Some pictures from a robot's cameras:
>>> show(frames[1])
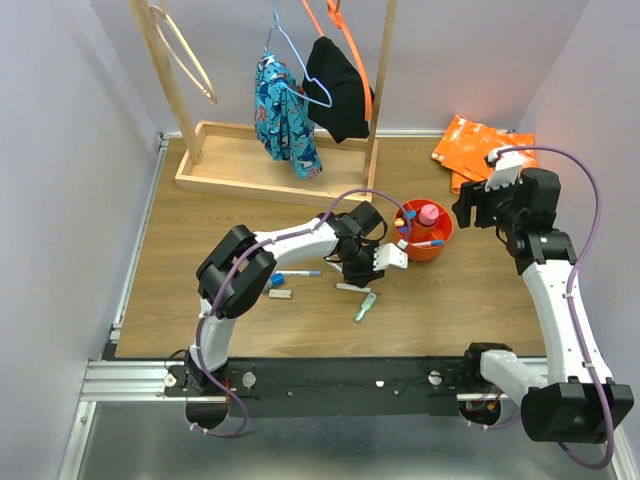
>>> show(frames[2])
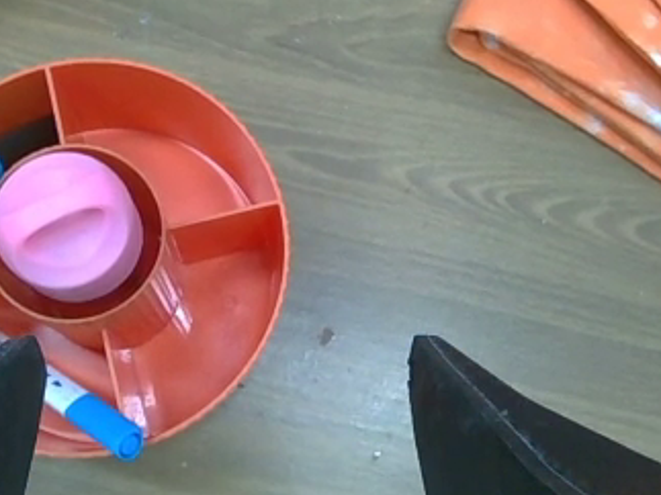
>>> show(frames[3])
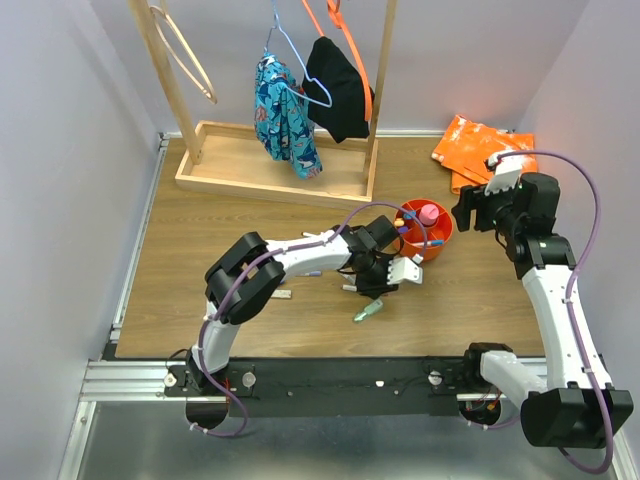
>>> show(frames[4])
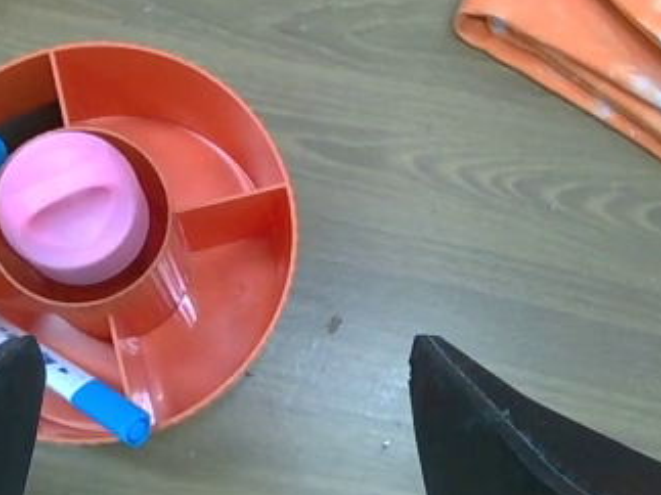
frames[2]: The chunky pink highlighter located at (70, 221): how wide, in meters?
0.047 m.
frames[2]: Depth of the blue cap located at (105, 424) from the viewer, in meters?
0.271 m.
